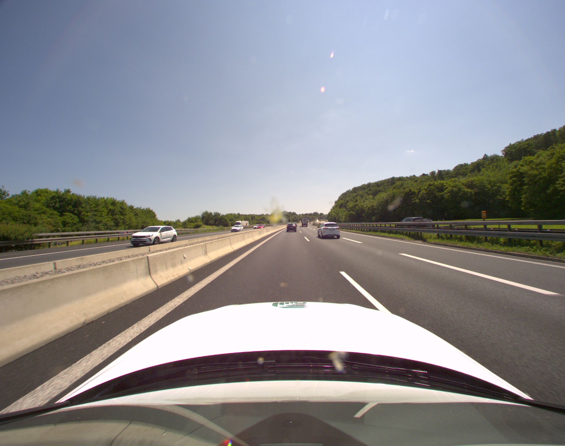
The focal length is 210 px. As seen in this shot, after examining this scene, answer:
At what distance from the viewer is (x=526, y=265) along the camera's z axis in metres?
7.34

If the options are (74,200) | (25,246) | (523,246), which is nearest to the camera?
(523,246)

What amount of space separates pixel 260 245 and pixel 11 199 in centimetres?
5766

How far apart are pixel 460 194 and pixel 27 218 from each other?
112 meters

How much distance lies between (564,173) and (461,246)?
36.0 m

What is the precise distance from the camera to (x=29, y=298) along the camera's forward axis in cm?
275

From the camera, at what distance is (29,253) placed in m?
13.1

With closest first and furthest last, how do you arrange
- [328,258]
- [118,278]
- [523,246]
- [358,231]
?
[118,278] < [328,258] < [523,246] < [358,231]

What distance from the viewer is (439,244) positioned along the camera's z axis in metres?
14.8

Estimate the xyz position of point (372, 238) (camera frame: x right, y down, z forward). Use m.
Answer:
(8.24, 1.61, 20.15)

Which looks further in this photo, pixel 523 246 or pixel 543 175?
pixel 543 175

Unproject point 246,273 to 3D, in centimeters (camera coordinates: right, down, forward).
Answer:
(-122, 157, 647)

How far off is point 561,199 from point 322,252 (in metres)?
44.9

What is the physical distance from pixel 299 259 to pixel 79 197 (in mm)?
65117

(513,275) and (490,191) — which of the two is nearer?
(513,275)

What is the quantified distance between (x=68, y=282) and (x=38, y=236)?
19.8 m

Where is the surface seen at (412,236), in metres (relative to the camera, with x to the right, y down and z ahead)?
(11.58, 1.37, 19.40)

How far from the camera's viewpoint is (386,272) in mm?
6416

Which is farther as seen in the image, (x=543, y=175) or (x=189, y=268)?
(x=543, y=175)

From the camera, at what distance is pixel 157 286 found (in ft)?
16.5

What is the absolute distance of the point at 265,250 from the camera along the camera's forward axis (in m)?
12.4

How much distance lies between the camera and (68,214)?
47.8 meters

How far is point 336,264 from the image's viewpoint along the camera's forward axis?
7886mm
